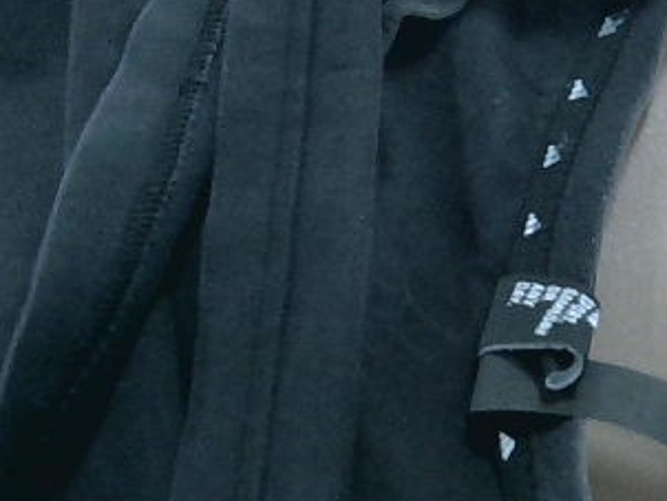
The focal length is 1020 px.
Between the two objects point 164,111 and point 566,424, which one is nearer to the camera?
point 566,424

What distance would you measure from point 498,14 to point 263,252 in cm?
9.4

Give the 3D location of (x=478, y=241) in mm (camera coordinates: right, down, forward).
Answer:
(33, -2, 234)

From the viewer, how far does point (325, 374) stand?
0.656 feet

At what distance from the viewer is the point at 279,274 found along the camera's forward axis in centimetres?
20.9

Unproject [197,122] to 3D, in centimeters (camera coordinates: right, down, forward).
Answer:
(-3.1, -2.9, 23.9)

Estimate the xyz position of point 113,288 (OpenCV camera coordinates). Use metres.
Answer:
(-0.047, 0.008, 0.227)

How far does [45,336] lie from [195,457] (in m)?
0.05

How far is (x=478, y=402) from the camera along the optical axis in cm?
20.8

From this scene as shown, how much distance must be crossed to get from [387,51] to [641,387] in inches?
4.04

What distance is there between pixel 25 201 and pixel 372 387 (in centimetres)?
10.9

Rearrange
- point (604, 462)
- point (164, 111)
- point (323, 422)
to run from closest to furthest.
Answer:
1. point (323, 422)
2. point (604, 462)
3. point (164, 111)

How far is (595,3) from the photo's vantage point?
0.844 ft

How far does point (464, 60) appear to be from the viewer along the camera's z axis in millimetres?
253

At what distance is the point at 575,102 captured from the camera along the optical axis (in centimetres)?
24.4

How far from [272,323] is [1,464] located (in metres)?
0.07

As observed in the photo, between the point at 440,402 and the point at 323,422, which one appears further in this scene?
the point at 440,402

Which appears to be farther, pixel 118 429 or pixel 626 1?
pixel 626 1

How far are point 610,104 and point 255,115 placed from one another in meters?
0.08

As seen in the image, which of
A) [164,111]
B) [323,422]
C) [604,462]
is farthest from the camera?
[164,111]

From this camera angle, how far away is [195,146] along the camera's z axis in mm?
236

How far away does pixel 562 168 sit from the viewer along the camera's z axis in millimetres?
233

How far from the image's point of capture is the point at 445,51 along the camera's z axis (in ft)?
0.84
